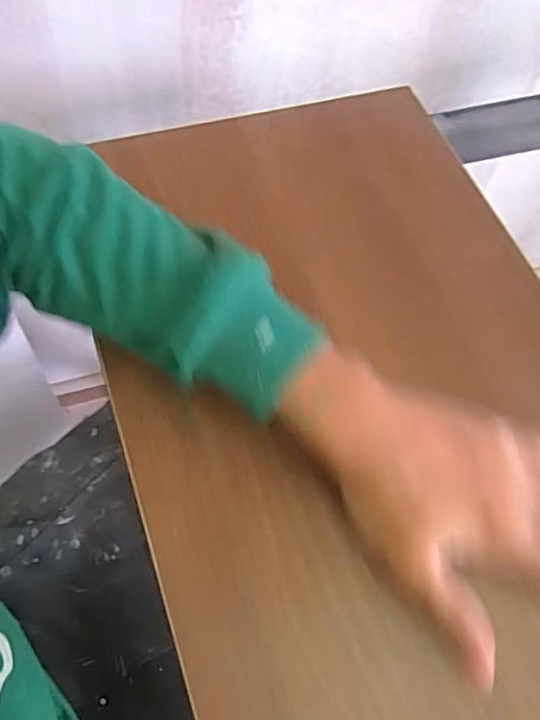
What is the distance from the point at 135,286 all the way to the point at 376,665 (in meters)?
0.228

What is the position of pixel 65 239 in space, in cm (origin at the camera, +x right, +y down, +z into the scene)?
(-10.2, -5.6, 29.5)

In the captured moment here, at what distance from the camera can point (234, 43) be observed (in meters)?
0.605

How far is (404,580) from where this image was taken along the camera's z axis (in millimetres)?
291

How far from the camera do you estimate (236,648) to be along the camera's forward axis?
0.913 feet

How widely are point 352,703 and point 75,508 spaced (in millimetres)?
365

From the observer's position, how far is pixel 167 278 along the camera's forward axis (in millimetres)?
304

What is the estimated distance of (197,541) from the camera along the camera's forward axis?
1.002 ft

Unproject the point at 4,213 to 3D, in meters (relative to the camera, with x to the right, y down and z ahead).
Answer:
(-0.134, -0.069, 0.300)

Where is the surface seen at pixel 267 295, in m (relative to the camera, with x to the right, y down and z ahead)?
(-0.002, -0.029, 0.314)

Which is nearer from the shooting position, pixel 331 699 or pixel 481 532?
pixel 331 699

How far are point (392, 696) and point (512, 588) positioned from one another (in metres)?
0.083

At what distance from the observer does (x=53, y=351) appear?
36.06 inches

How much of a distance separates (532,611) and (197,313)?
0.759 ft

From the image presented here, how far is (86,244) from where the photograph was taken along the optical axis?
0.297 metres

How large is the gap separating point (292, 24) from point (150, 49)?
0.144m

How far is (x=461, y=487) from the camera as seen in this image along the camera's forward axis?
0.295 m

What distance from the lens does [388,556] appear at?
0.969ft

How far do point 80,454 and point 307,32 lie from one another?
0.484m
